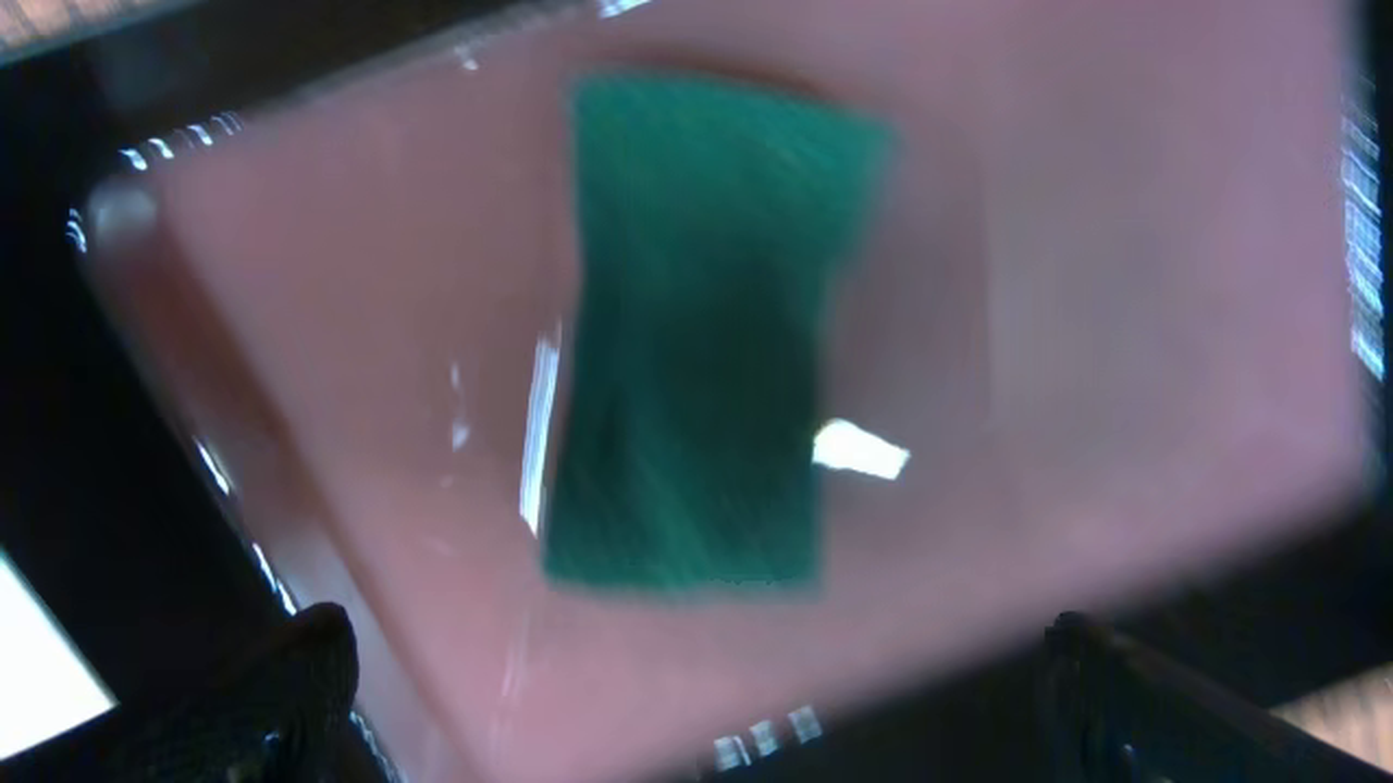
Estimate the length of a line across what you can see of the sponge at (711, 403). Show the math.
Actual size ≈ 10.8 cm
Edges: (699, 590), (734, 82)
Size in the image = √((734 - 699)² + (590 - 82)²) = 509 px
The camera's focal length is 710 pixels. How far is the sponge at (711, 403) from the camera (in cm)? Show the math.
Depth = focal length × actual size / size in the image = 710 × 10.8 / 509 = 15.1 cm
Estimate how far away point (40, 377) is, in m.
0.12
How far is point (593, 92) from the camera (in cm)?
13.1
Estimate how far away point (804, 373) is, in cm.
15.1
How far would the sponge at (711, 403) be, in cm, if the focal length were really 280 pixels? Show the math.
Depth = focal length × actual size / size in the image = 280 × 10.8 / 509 = 5.9 cm
